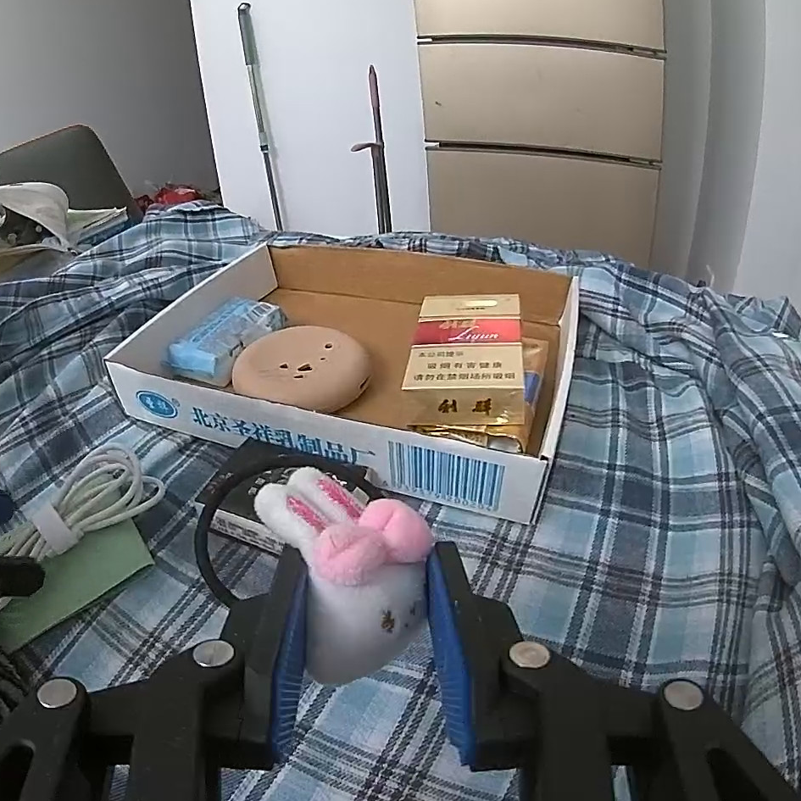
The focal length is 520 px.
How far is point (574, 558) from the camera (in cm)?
20.0
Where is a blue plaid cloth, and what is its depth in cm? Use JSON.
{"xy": [698, 542], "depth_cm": 19.1}
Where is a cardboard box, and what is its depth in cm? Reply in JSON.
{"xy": [364, 293], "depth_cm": 38.5}
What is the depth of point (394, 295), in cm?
37.5
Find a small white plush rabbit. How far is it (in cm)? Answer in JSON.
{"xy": [364, 553], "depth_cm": 10.5}
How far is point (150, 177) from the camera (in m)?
2.868
